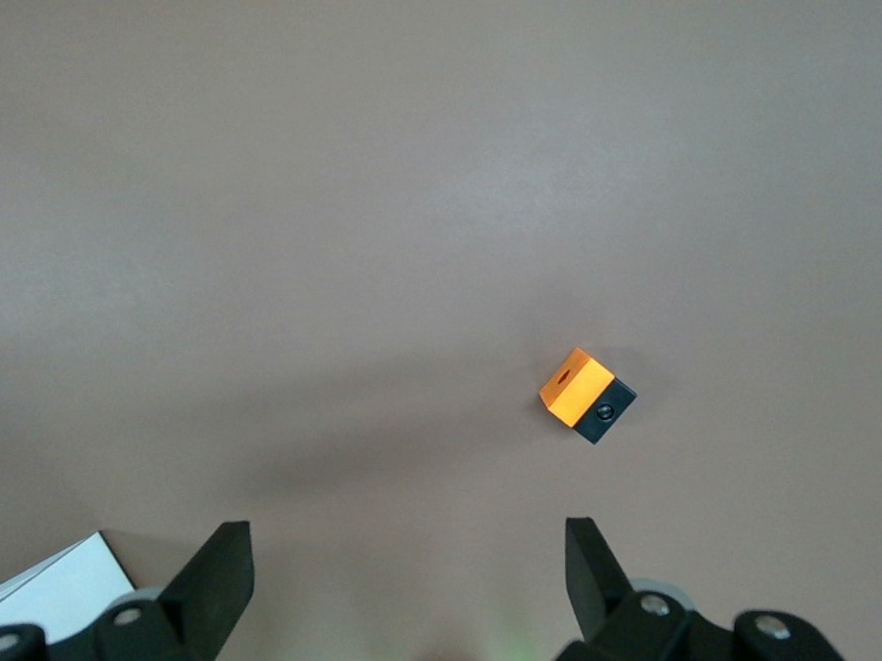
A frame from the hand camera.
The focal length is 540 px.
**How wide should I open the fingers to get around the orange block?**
0.072 m

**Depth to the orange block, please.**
0.557 m

